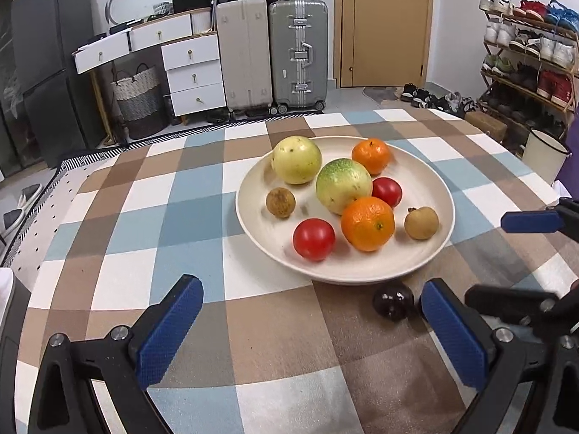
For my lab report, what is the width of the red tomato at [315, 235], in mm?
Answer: 31 mm.
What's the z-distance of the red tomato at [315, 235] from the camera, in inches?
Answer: 7.5 in.
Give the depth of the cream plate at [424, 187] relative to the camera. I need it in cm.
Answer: 26.0 cm.
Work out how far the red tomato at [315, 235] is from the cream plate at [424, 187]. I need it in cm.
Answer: 14.2 cm.
